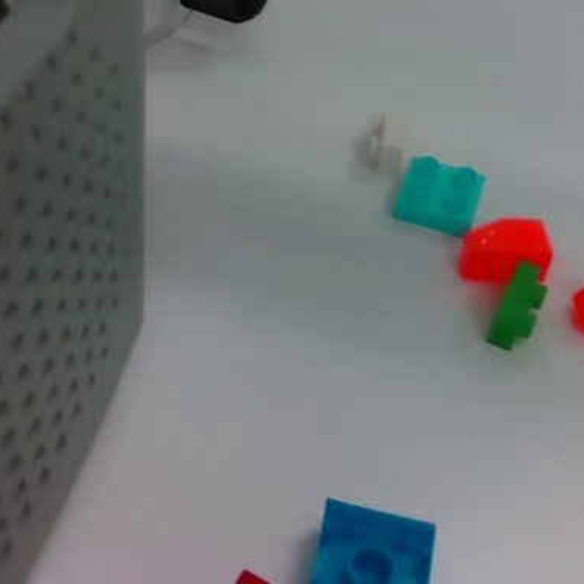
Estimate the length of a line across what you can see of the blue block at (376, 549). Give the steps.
Real size ≈ 3.1 cm
Opposite edges: (319, 540), (432, 559)
Size in the image = √((432 - 319)² + (559 - 540)²) = 115 px
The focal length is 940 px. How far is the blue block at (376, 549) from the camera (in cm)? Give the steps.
Depth = focal length · real size / size in the image = 940 · 3.1 / 115 = 25.3 cm
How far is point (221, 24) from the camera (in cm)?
46.4
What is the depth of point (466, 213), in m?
0.36
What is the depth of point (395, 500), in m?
0.28
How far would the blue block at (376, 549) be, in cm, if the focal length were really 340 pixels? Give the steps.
Depth = focal length · real size / size in the image = 340 · 3.1 / 115 = 9.2 cm
